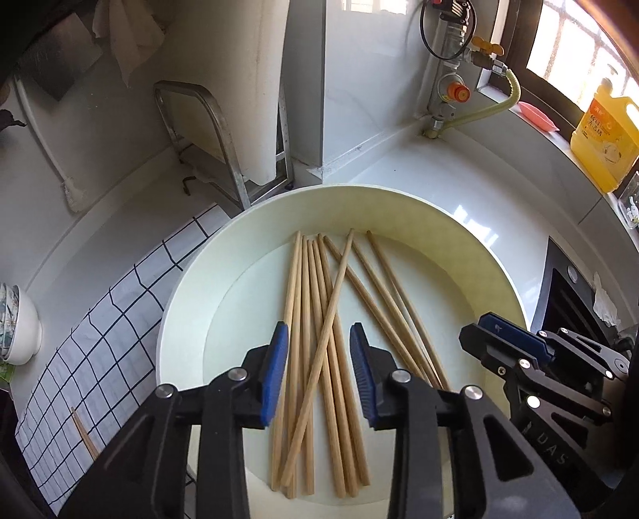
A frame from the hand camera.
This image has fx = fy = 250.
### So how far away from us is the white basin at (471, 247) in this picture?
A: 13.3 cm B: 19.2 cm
B

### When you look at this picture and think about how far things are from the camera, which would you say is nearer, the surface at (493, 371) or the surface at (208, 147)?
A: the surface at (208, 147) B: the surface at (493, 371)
B

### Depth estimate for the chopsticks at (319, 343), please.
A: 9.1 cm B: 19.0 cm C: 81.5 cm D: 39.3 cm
B

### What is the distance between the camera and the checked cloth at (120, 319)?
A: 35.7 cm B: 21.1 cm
B

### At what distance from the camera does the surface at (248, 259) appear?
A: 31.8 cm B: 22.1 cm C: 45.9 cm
B

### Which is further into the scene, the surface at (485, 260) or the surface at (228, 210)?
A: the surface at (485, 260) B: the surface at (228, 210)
B

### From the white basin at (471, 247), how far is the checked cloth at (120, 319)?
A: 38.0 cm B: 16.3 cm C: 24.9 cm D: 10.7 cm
A

